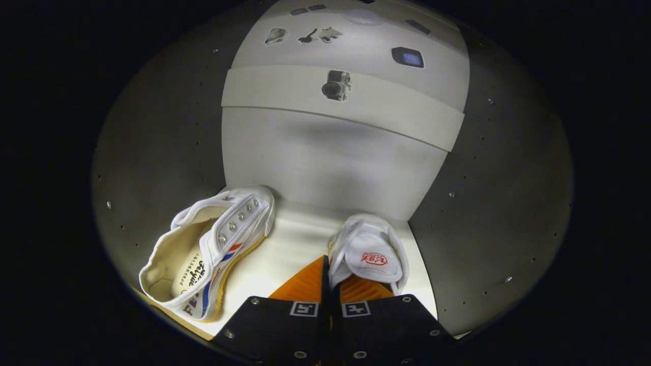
Let me check the distance from the back panel at [330, 168] to the shelf lip at [396, 114]. Answer in metres.
Answer: 0.123 m
Let me check the distance from point [326, 96] to point [375, 291]. Answer in metres.
Answer: 0.227 m
Let me check the distance from point [316, 163] to point [442, 272]. Answer in metres.
Answer: 0.235 m
Let me check the distance from point [435, 284] to point [380, 278]. Answer in metres.
Answer: 0.124 m
Hey, which is nearer the camera, the shelf lip at [396, 114] or point [380, 278]?
Answer: point [380, 278]
Which one is closer to the lens, point [316, 163] or point [442, 272], in this image?
Answer: point [442, 272]
What's the depth to the back panel at [330, 168]? Answer in metres.
Answer: 0.229 m
Camera distance of point [375, 291]? Answer in metres.
Answer: 0.084 m
